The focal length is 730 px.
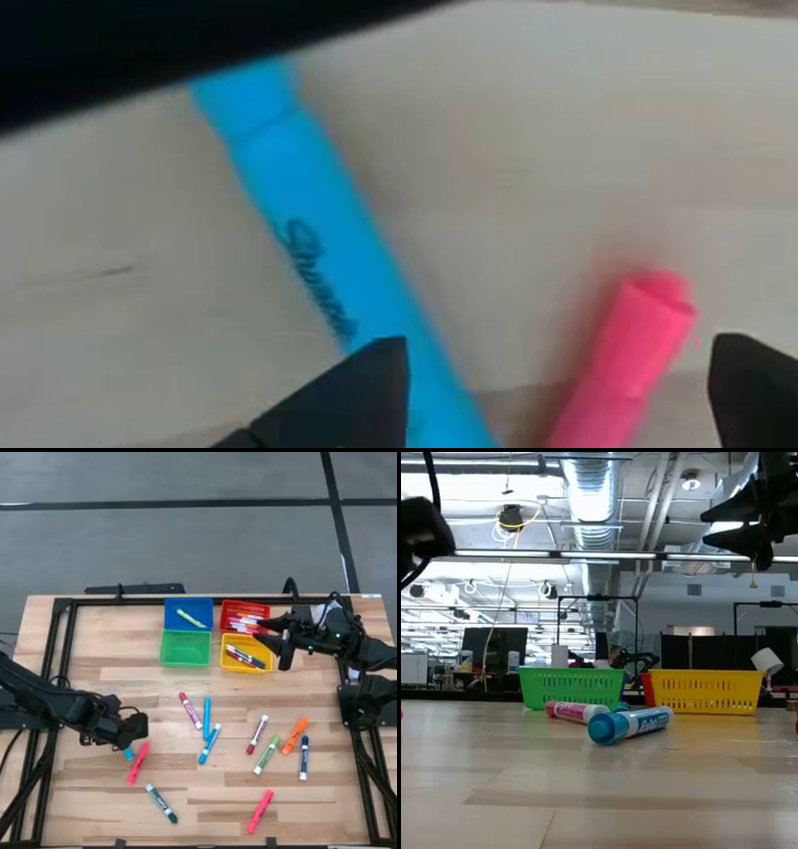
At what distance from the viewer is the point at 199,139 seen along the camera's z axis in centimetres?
14.2

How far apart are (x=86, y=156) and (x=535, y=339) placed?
100mm

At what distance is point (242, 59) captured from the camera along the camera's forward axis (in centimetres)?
13.8

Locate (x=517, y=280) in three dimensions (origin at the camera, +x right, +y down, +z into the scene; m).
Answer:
(0.027, 0.013, 0.162)

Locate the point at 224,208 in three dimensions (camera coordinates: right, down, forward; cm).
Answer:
(-3.3, -0.3, 14.7)

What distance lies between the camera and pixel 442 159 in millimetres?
151

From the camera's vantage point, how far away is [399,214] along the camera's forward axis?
0.153 metres

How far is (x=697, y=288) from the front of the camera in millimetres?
171

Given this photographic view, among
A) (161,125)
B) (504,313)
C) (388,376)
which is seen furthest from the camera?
(504,313)

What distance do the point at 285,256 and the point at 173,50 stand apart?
4.4 centimetres

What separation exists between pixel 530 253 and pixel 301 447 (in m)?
0.099

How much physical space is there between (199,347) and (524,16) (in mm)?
94

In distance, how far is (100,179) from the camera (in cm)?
14.1

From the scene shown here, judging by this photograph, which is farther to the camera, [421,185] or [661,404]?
[661,404]

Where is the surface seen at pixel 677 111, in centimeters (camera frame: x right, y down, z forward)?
(6.2, -2.5, 15.5)

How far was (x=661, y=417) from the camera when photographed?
0.596 feet

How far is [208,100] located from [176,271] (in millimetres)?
36

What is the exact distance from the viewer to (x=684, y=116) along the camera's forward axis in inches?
6.15

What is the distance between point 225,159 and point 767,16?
0.118 meters

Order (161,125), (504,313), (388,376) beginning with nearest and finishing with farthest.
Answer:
1. (388,376)
2. (161,125)
3. (504,313)

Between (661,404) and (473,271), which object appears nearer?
(473,271)

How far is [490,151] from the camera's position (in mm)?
152
